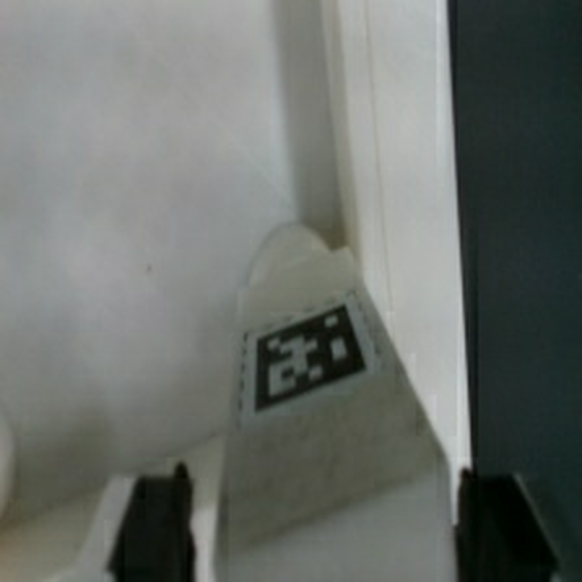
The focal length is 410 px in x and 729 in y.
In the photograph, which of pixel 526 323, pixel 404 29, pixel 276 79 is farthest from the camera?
pixel 526 323

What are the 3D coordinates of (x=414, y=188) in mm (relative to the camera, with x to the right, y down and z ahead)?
(33, -15, 113)

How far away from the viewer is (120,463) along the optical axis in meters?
0.14

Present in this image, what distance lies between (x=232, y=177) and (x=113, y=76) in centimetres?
3.9

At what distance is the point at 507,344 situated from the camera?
0.15 meters

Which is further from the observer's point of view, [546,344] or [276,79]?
[546,344]

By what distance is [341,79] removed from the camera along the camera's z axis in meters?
0.11

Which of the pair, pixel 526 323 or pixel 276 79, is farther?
pixel 526 323

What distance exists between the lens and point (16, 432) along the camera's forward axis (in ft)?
0.45

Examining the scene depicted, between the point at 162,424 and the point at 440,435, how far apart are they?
0.09 meters

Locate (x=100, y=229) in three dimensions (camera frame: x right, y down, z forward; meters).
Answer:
(-0.062, -0.010, 0.131)

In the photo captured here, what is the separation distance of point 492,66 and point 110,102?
123 millimetres

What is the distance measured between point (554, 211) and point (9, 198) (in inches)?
7.18

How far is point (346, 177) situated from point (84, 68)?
81 mm

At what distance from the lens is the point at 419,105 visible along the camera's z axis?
0.359 ft

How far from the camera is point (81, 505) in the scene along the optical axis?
0.14m

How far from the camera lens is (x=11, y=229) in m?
0.13

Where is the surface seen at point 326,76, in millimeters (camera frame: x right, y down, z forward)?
(10, -38, 130)

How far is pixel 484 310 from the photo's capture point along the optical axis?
5.92 inches

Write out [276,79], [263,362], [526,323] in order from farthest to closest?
[526,323] → [276,79] → [263,362]

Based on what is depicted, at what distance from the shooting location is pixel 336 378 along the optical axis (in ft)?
0.23

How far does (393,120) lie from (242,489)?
73mm

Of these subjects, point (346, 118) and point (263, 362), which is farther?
point (346, 118)
